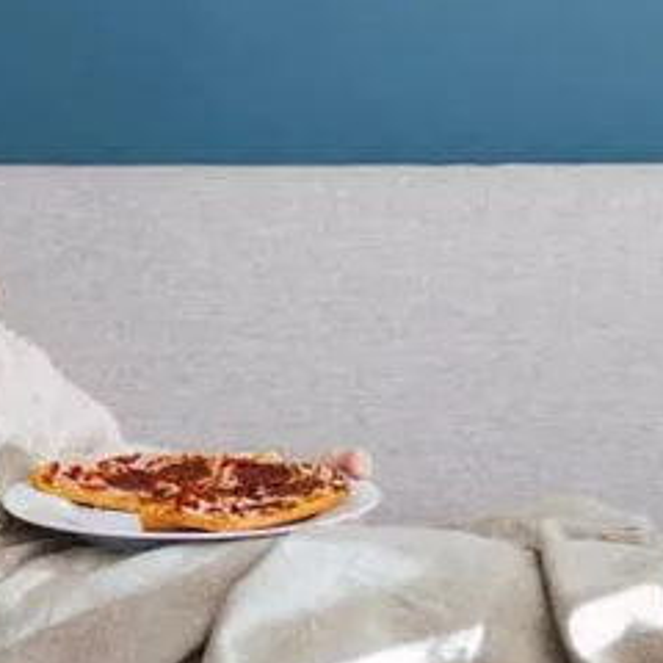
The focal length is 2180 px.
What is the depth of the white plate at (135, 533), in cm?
174.9
